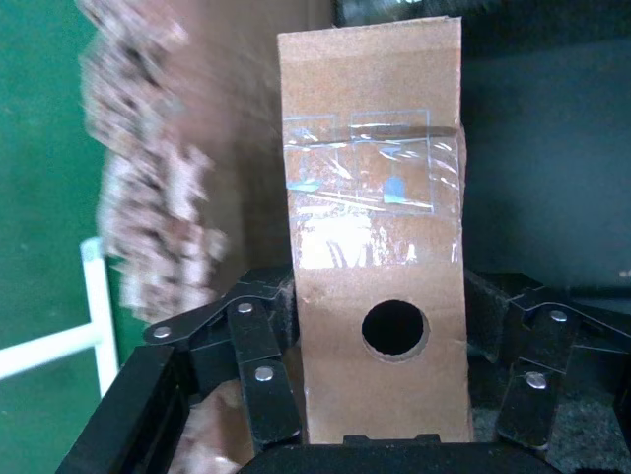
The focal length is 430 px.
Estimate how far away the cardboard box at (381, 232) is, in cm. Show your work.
Real span ≈ 5.4 cm
Opposite edges: (290, 236), (461, 229)
Apparent span = √((461 − 290)² + (236 − 229)²) = 171 px
Distance from the camera = focal length × real span / apparent span = 430 × 5.4 / 171 = 13.6 cm
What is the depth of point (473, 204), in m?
0.290
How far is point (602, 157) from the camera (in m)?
0.264
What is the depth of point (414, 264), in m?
0.135
